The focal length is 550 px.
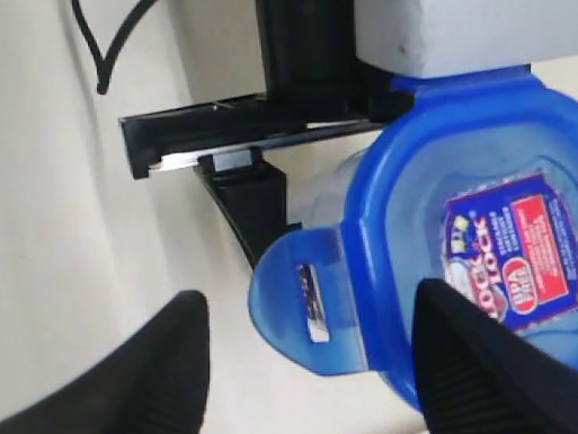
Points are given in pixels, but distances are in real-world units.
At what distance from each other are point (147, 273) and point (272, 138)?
12.3 cm

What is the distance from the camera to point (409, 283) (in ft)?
0.447

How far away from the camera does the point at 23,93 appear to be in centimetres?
27.0

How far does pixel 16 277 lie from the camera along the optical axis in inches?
10.41

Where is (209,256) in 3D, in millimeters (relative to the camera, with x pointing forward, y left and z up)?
(292, 42, -21)

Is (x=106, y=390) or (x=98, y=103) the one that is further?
(x=98, y=103)

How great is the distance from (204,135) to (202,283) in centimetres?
12.1

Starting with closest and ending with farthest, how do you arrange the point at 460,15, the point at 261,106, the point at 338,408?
1. the point at 460,15
2. the point at 261,106
3. the point at 338,408

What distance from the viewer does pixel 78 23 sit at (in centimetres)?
27.9

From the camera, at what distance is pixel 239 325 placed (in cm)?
29.5

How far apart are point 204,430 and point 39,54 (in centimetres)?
20.4

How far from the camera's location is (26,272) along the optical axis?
0.266 m

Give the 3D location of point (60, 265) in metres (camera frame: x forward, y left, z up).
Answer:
(0.270, 0.110, -0.023)

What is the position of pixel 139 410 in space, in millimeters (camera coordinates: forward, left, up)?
(75, 20, -26)

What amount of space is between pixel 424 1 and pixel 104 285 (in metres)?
0.208

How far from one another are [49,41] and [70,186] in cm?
7.3

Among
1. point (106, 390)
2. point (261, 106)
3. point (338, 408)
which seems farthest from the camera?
point (338, 408)

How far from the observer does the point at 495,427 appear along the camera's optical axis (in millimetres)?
78

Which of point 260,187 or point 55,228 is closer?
point 260,187

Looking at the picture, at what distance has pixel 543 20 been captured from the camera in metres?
0.144

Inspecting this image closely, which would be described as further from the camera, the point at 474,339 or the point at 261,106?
the point at 261,106

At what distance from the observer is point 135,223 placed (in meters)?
0.282

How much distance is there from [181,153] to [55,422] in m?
0.129
